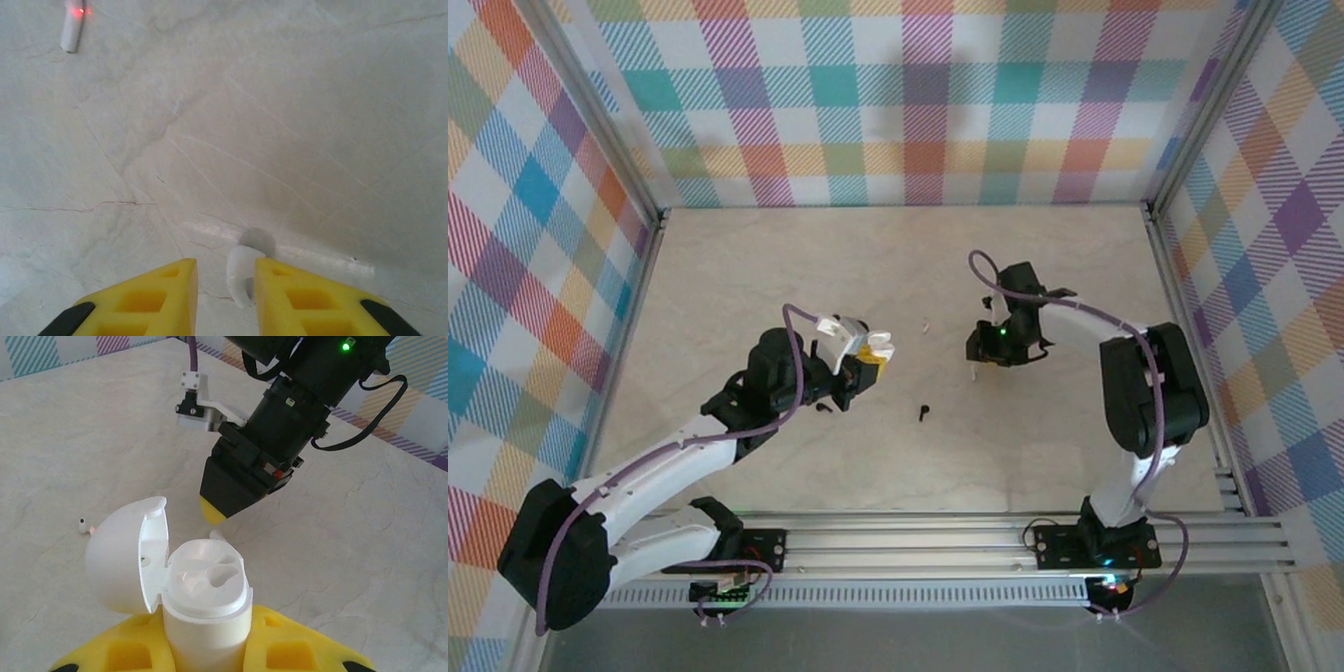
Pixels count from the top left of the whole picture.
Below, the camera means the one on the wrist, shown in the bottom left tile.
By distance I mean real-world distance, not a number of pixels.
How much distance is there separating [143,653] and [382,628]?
1.053 ft

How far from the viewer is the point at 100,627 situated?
26.0cm

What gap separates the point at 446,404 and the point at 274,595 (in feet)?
1.703

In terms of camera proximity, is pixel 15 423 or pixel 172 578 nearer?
pixel 172 578

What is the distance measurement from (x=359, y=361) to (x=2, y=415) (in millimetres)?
448

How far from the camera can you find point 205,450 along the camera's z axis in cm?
46.3

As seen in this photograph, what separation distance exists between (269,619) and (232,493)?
211 millimetres

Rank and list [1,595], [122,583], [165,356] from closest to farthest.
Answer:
1. [122,583]
2. [1,595]
3. [165,356]

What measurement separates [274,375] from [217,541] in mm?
231

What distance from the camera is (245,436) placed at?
0.266 m

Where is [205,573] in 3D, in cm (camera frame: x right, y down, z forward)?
(-0.5, 1.7, 7.5)

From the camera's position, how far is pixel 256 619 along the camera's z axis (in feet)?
0.257

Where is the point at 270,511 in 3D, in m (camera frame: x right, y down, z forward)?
(0.058, 0.009, 0.404)

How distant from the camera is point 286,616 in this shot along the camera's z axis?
1.005 ft

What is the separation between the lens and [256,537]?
368 millimetres

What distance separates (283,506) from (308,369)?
0.196 m

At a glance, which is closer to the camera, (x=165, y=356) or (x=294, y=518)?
(x=294, y=518)

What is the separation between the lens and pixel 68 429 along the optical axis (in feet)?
1.418

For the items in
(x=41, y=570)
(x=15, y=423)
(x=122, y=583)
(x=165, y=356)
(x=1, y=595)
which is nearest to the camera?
(x=122, y=583)

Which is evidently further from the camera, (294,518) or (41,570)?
(294,518)

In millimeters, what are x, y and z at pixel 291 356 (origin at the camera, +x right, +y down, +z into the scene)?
(55, -122, 264)

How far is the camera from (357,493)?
47.0cm

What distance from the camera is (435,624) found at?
1.110 ft
